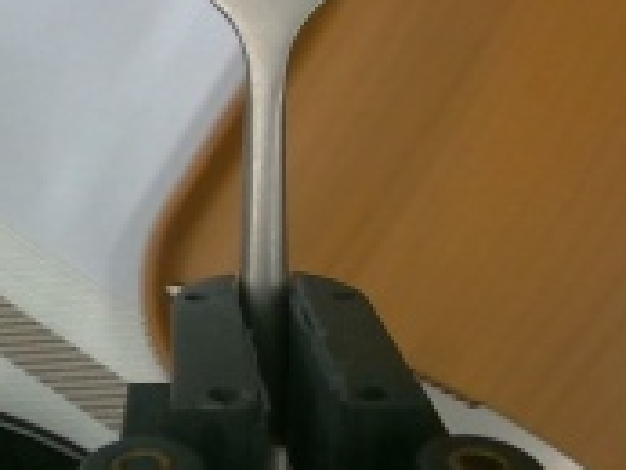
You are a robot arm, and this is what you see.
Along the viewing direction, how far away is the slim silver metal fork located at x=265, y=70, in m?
I'd say 0.101 meters.

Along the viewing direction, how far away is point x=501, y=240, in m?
I'd say 0.187 meters.

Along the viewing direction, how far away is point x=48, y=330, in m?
I'd say 0.180 meters.

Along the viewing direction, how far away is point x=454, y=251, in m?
I'd say 0.186 meters.

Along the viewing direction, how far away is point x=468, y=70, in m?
I'd say 0.195 meters.

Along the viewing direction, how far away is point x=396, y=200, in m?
I'd say 0.187 meters.

